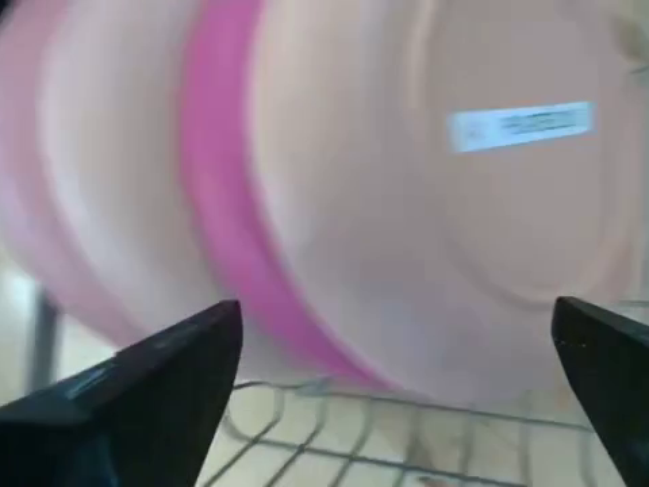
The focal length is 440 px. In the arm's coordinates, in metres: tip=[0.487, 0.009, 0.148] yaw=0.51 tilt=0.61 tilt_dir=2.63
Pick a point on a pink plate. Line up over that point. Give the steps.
Pink plate: at (15, 204)
Going straight down, the gripper lands at: (466, 310)
Error right in the picture ≈ -0.133 m
Error up in the picture ≈ 0.037 m
Picture right, in the arm's axes = (cos(yaw), sin(yaw)) = (cos(0.51), sin(0.51)) = (0.873, 0.488)
Picture up, in the arm's axes = (-sin(yaw), cos(yaw)) = (-0.488, 0.873)
Move = error right × picture right + error up × picture up = -0.133 × (0.873, 0.488) + 0.037 × (-0.488, 0.873) = (-0.134, -0.033) m
Goal = tip + move = (0.487, 0.009) + (-0.134, -0.033) = (0.353, -0.024) m
Length of the move = √((-0.134)² + (-0.033)²) = 0.138 m
Already lined up (within 0.02 m)? 0.138 ≥ 0.02, so no
